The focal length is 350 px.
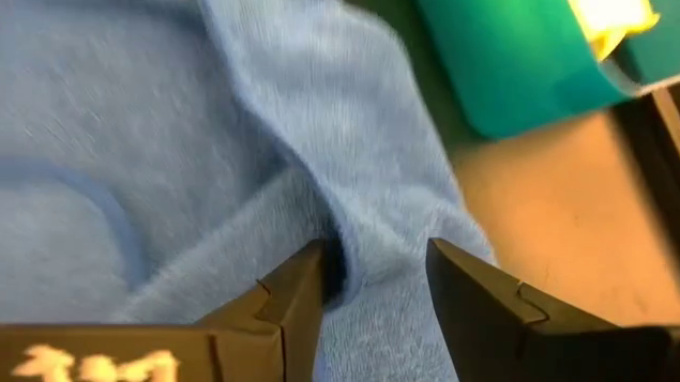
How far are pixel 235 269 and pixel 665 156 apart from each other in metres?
0.303

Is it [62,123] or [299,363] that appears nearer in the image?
[299,363]

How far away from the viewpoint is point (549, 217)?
0.194 m

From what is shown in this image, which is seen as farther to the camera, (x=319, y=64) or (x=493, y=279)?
(x=319, y=64)

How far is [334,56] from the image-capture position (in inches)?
4.92

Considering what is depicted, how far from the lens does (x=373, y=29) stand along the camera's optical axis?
0.135m

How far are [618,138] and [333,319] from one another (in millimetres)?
257

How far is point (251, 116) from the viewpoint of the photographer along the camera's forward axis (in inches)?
4.44

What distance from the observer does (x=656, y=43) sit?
23.5 cm

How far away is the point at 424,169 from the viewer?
13.4cm

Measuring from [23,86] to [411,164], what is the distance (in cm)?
12.5

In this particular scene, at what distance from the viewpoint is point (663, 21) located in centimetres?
23.1

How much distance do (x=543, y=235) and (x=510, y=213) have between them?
1.02 inches

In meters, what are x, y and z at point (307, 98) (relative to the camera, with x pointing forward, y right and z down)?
(0.120, -0.011, -0.032)

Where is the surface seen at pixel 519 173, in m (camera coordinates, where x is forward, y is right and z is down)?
(0.192, 0.100, -0.010)

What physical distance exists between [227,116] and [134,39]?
40mm

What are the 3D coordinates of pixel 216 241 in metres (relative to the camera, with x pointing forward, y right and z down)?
(0.099, -0.035, 0.014)

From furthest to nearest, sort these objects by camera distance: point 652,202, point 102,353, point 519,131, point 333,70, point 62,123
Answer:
point 652,202 → point 519,131 → point 333,70 → point 62,123 → point 102,353

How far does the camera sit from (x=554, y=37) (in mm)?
127

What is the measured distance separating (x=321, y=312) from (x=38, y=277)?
7.5 cm

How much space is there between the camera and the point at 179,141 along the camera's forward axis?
0.111 metres

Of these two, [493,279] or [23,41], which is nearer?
[493,279]

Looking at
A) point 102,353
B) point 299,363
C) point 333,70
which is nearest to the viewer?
point 102,353
